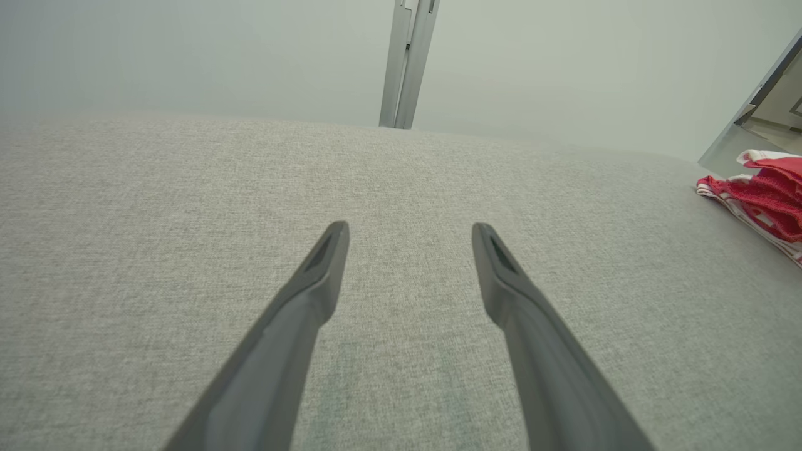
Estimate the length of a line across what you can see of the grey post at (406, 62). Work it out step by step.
Physical size ~ 7.6 cm
Endpoints: (387, 60), (425, 65)
Size in the image = sqrt((425 - 387)**2 + (65 - 60)**2) = 38 px
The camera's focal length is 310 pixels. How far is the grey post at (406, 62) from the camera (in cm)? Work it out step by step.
Distance = focal length * physical size / size in the image = 310 * 7.6 / 38 = 62.0 cm
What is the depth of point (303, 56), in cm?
55.2
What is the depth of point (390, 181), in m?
0.253
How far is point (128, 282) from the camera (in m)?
0.144
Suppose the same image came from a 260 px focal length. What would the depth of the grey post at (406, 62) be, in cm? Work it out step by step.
Distance = focal length * physical size / size in the image = 260 * 7.6 / 38 = 52.0 cm
